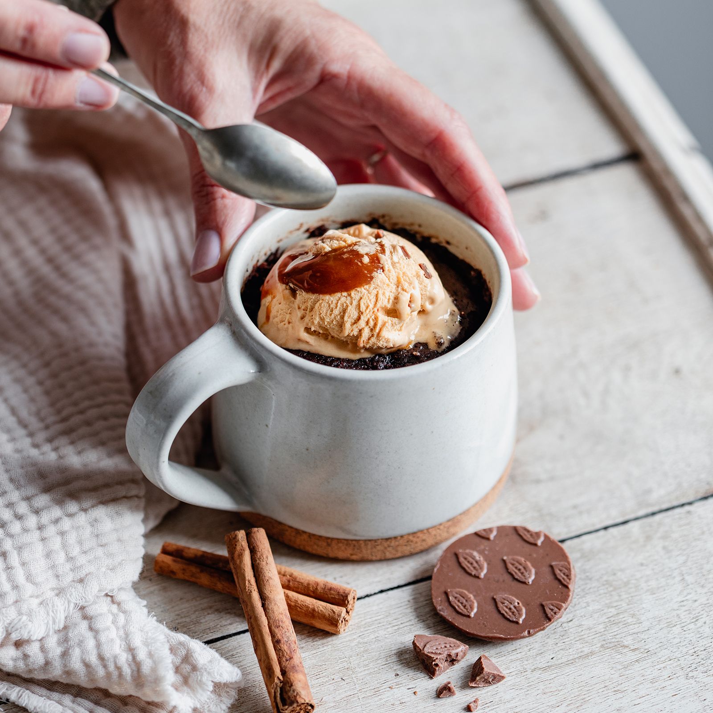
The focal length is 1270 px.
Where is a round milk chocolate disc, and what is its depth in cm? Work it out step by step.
Position in the image: (503, 583)
Endpoints: (431, 592), (573, 573)
Size in the image = √((573 − 431)² + (592 − 573)²) = 143 px
Physical size ≈ 4.3 cm
Depth = focal length × physical size / size in the image = 1270 × 4.3 / 143 = 38.2 cm
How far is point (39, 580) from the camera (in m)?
0.370
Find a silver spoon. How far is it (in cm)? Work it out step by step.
Position in the image: (250, 157)
Endpoints: (94, 73), (331, 198)
Size in the image = √((331 − 94)² + (198 − 73)²) = 268 px
Physical size ≈ 7.6 cm
Depth = focal length × physical size / size in the image = 1270 × 7.6 / 268 = 36.0 cm
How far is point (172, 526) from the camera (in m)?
0.408
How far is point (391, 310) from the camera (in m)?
0.373
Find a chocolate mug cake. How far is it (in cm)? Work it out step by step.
Position in the image: (366, 297)
Endpoints: (242, 295), (492, 299)
Size in the image = √((492 − 242)² + (299 − 295)²) = 250 px
Physical size ≈ 7.4 cm
Depth = focal length × physical size / size in the image = 1270 × 7.4 / 250 = 37.6 cm
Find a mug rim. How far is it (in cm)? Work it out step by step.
Position in the image: (362, 374)
Endpoints: (223, 292), (511, 288)
Size in the image = √((511 − 223)² + (292 − 288)²) = 288 px
Physical size ≈ 8.4 cm
Depth = focal length × physical size / size in the image = 1270 × 8.4 / 288 = 37.0 cm
